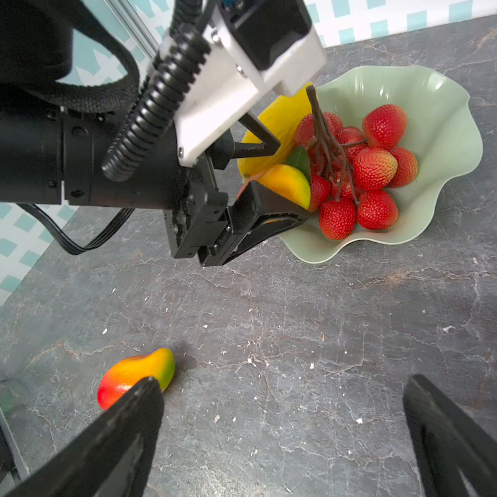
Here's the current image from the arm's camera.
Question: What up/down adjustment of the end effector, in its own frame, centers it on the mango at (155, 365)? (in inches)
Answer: 5.5 down

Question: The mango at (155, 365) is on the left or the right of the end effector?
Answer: left

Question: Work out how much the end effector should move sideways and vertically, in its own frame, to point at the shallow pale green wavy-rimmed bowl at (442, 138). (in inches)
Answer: 5.7 right / 2.0 up

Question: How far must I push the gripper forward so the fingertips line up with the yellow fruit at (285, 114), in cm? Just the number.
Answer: 25.8

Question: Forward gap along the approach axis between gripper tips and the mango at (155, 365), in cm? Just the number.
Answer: 13.4

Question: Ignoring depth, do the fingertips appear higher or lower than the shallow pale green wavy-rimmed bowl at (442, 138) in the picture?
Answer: lower

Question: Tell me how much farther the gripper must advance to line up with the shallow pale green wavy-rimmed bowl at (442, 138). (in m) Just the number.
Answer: 0.208

